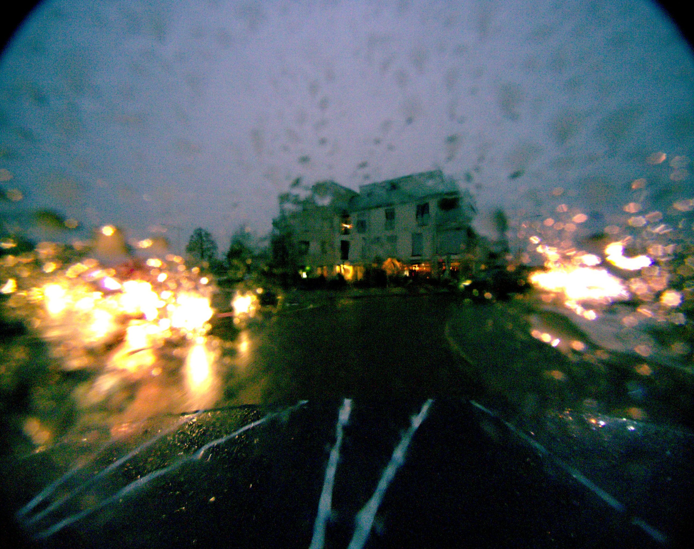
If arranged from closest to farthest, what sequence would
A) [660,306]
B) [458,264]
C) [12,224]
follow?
[660,306] < [12,224] < [458,264]

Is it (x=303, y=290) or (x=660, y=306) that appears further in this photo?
(x=303, y=290)

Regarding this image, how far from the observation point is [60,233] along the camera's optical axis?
15719 mm

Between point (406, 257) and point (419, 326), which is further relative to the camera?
point (406, 257)

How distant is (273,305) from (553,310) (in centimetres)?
1064

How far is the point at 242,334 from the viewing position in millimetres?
7116

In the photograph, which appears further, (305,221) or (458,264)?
(305,221)

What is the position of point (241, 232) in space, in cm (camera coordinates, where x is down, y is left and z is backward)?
(-609, 1443, -3300)

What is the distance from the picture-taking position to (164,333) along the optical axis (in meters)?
7.64

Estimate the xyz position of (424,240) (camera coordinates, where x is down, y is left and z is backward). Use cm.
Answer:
(-391, -809, -2576)

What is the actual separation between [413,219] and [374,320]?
66.6 feet

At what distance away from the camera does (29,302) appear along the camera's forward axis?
5.65 m

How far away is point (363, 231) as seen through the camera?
98.8 feet

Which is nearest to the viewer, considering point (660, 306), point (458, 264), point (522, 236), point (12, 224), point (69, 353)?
point (69, 353)

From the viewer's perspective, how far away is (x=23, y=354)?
17.3 feet

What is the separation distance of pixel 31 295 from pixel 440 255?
21.9m

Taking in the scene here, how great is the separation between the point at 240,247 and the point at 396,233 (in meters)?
20.2

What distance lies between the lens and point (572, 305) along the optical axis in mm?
7309

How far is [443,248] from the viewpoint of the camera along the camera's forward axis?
24.6 metres

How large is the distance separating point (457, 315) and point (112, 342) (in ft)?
34.8

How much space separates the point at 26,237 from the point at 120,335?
15.5 meters

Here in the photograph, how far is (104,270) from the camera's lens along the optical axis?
54.6 m

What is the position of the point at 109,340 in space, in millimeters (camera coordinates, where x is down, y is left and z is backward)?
(1720, 6566, -6698)
